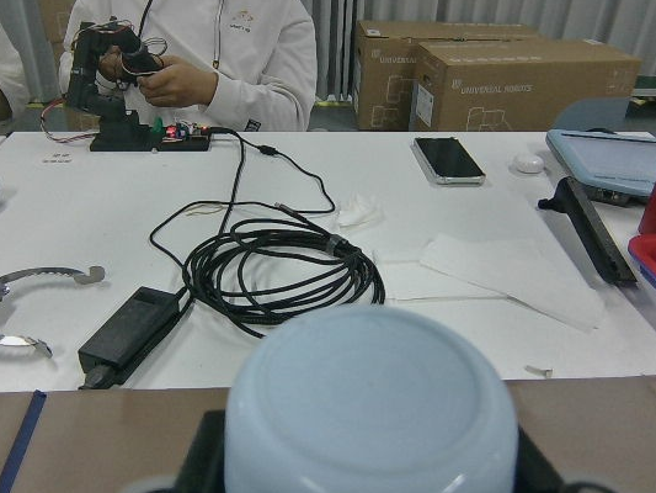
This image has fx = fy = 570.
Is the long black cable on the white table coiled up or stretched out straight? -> Mostly coiled up
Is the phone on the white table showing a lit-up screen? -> No, the phone's screen is dark.
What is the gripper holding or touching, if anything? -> It seems to be holding a pale blue, rounded object that looks like an upside-down cup or bowl.
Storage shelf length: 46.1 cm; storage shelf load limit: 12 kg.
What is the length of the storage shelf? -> 46.1 cm
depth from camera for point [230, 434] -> 11.2 centimeters
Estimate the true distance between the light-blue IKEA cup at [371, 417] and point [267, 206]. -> 71.8 centimeters
